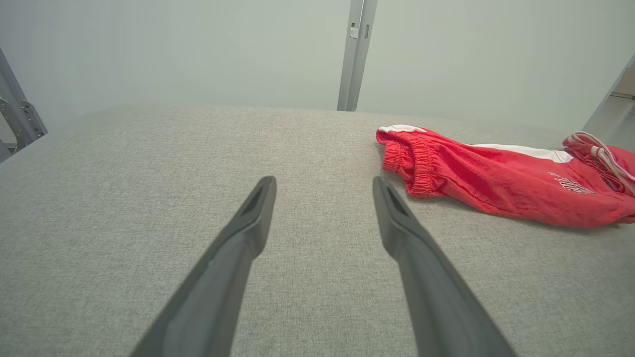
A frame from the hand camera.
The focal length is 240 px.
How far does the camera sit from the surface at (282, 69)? About 71.8 centimeters.
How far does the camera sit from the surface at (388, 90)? About 79.2 centimeters.
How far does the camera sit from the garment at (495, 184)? About 25.6 centimeters.
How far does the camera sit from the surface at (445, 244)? About 23.0 centimeters.
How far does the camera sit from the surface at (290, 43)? About 67.8 centimeters.
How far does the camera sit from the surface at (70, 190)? About 24.6 centimeters.
